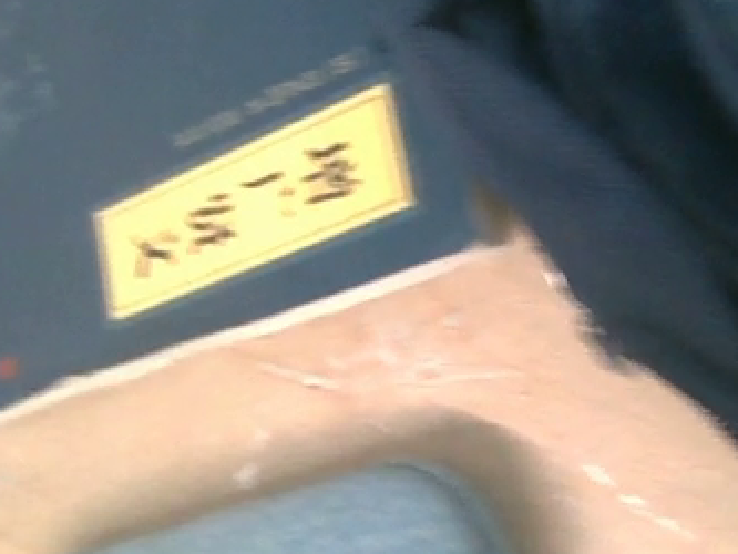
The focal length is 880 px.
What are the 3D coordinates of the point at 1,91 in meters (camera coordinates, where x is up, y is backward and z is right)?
(0.053, -0.271, -0.106)

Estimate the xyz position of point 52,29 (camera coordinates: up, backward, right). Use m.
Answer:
(0.069, -0.261, -0.088)

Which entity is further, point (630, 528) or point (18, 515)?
point (18, 515)

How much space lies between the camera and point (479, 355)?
20.1 cm

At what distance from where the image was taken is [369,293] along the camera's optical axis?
0.677 feet

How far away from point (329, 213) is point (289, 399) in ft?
0.178

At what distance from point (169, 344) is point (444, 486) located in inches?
3.23

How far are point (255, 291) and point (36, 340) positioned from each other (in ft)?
0.253

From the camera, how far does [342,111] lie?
0.669ft

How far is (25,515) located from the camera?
0.921 ft

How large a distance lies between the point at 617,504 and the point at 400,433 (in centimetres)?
5.6

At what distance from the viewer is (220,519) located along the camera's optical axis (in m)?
0.206

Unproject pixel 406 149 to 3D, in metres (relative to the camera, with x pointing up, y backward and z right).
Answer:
(0.028, -0.194, 0.009)

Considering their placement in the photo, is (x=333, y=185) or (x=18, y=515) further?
(x=18, y=515)

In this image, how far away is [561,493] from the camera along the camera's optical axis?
19.0 cm

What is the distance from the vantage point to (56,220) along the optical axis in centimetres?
25.3

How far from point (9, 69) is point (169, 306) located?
0.096 meters

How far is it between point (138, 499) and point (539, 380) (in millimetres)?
128

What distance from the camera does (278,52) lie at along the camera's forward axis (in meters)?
0.215

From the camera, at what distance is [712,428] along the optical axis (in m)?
0.174

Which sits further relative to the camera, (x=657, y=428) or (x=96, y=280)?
(x=96, y=280)
